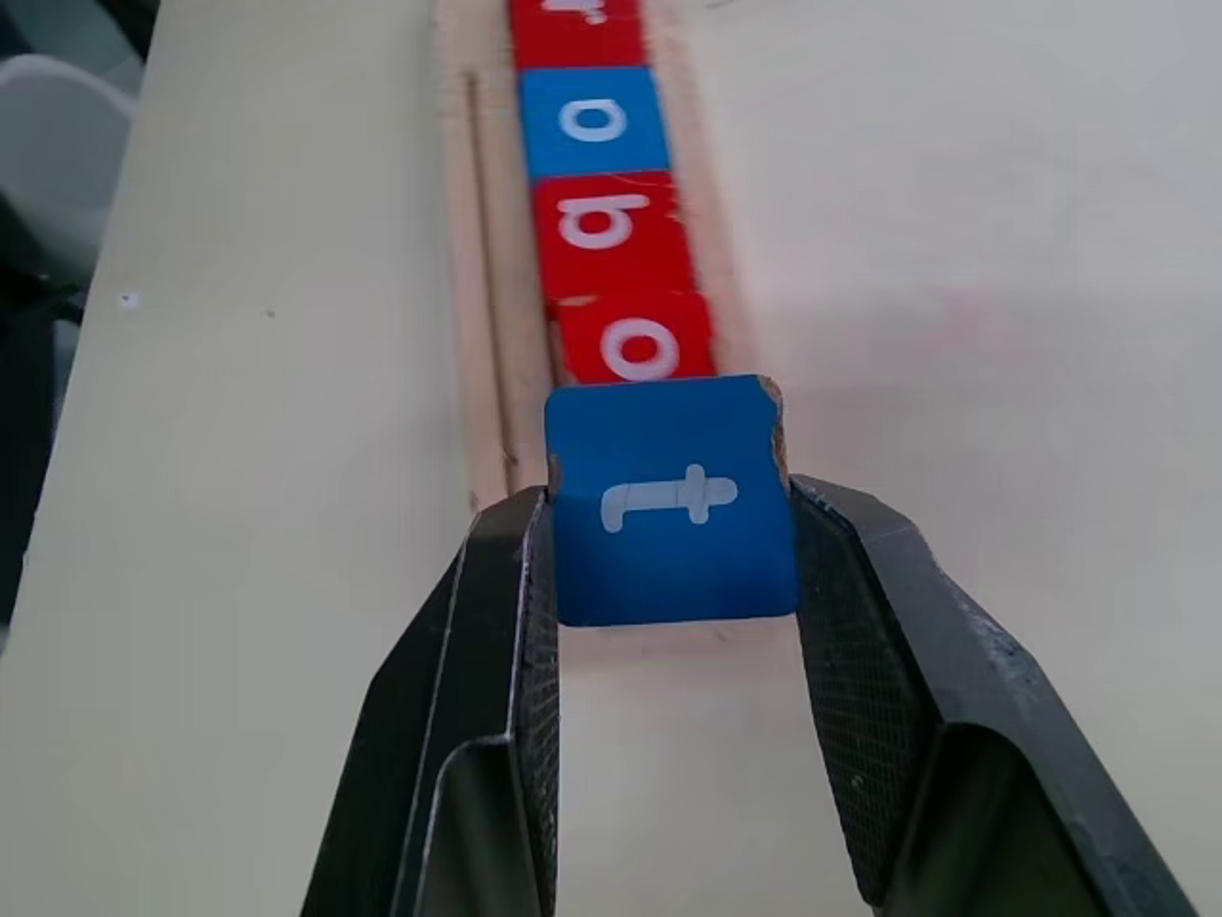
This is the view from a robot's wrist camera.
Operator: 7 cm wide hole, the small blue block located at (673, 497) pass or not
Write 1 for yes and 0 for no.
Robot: 1
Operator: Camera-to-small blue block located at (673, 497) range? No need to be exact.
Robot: 10 cm
